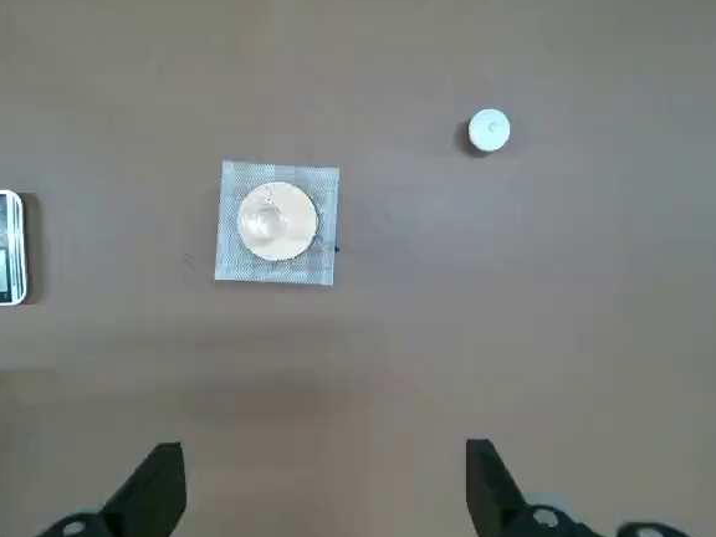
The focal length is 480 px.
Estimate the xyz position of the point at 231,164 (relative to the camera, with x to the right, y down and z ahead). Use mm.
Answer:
(-135, -111, 515)

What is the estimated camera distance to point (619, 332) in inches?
25.60

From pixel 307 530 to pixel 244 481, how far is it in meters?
0.110

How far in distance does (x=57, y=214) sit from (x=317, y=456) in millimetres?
477

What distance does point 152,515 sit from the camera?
117mm

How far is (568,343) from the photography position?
2.133 ft

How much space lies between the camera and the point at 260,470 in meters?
0.651

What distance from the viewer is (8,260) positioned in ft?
2.028

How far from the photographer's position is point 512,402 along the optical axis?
652 mm

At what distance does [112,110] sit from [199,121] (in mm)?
116

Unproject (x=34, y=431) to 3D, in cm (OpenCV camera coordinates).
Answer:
(-44.1, 22.3, 64.5)

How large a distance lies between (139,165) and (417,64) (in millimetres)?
391

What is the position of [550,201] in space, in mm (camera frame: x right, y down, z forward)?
(257, -89, 644)

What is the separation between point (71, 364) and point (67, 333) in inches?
1.67

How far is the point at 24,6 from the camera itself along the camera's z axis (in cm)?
62.8

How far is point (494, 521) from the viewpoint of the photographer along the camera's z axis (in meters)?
0.110

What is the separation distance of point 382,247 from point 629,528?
0.557 meters

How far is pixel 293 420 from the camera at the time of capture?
0.649 meters
